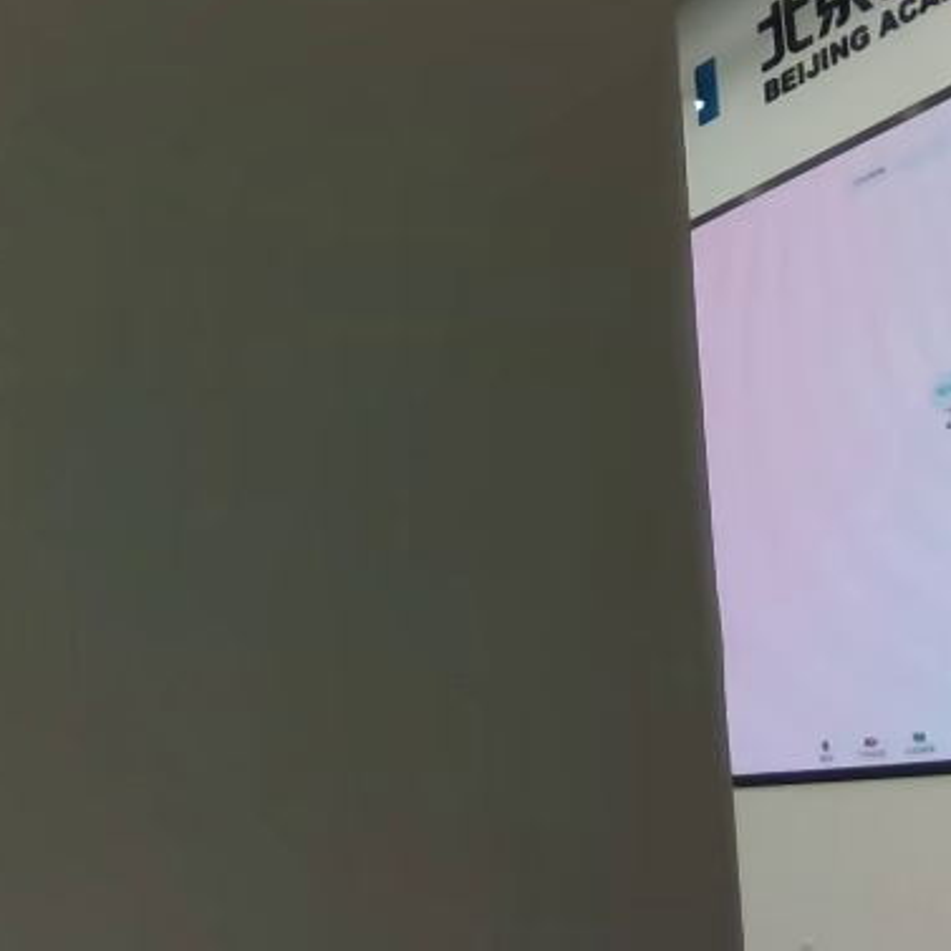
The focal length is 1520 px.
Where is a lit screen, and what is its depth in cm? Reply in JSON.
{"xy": [911, 427], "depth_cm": 554.9}
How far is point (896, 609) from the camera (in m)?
5.618
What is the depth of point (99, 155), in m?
0.494
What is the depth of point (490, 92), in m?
0.573
